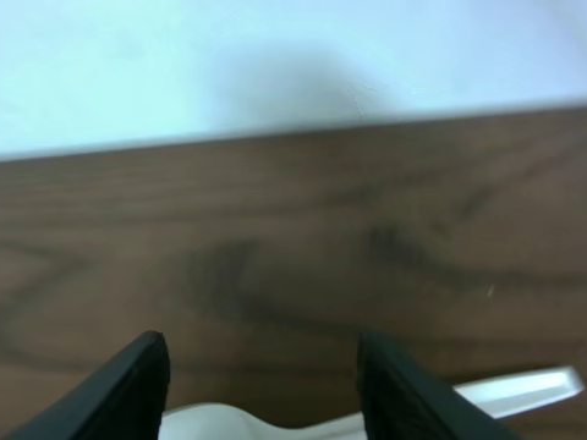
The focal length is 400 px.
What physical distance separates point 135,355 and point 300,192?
130 millimetres

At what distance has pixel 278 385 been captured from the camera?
0.485ft

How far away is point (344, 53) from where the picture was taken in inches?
7.40

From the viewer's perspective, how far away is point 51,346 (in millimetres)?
150

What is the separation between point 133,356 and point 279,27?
0.499 ft

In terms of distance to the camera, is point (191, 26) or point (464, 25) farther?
point (464, 25)

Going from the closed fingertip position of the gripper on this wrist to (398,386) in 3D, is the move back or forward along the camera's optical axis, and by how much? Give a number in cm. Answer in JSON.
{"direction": "back", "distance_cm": 2.3}

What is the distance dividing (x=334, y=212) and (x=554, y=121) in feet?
0.444

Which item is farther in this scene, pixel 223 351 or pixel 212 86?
pixel 212 86

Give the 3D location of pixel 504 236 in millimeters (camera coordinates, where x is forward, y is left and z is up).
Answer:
(186, -94, -7)

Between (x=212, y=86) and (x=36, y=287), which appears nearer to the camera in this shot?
(x=36, y=287)

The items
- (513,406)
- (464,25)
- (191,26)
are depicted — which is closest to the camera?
(513,406)

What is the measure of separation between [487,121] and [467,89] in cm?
2.3

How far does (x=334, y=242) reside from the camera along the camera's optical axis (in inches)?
7.11

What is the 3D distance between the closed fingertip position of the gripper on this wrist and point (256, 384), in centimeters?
6.0

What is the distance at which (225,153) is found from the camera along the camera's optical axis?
0.674 ft

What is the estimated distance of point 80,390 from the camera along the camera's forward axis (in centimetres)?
6.1

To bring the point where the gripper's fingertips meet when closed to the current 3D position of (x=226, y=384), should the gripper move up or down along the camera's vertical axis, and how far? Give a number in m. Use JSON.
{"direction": "down", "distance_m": 0.027}

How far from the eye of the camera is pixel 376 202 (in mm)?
193

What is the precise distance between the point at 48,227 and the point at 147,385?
0.135 meters

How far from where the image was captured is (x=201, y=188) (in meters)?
0.193

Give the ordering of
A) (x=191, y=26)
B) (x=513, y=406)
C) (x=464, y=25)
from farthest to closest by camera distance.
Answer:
1. (x=464, y=25)
2. (x=191, y=26)
3. (x=513, y=406)

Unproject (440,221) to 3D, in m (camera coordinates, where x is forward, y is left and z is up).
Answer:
(0.189, -0.067, -0.001)

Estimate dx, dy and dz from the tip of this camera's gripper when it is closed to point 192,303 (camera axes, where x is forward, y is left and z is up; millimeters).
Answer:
(68, 33, 0)

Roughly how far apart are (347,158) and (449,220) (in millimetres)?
57

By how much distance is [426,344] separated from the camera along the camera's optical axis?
0.159 m

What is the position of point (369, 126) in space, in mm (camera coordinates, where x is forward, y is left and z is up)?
(219, -41, 51)
